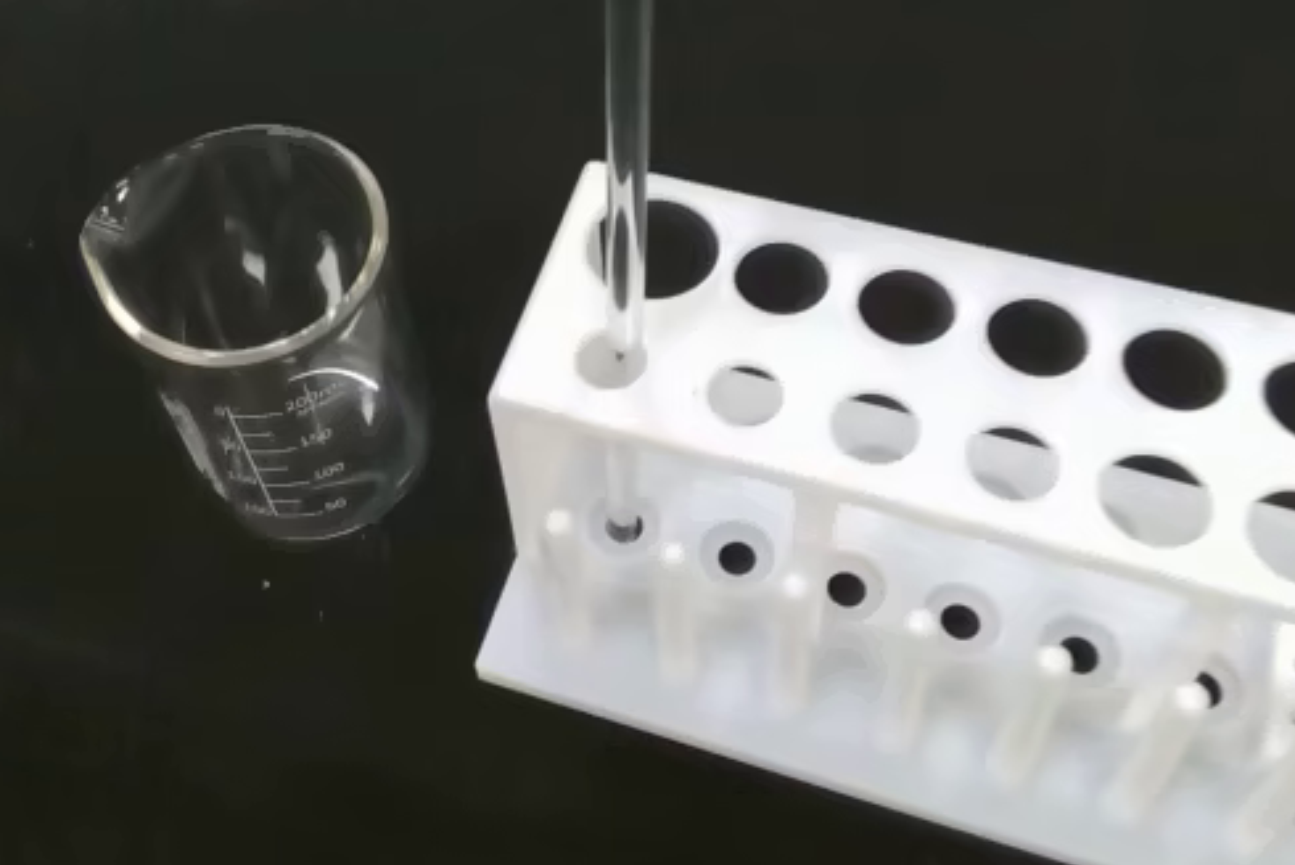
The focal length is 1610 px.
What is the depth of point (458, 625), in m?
0.414
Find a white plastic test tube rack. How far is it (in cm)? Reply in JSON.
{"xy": [894, 593], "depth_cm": 40.6}
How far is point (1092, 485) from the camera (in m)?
0.330
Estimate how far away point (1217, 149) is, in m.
0.492
